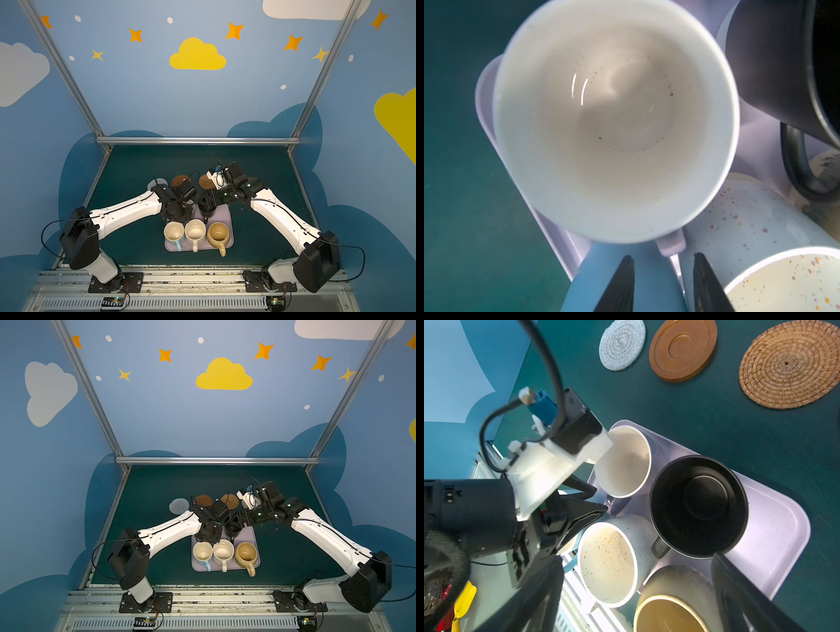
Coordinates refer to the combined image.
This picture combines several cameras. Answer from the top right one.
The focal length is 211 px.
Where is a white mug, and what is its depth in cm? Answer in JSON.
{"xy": [613, 110], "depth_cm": 13.5}
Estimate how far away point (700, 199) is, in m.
0.087
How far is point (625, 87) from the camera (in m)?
0.132
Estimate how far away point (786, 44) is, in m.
0.068
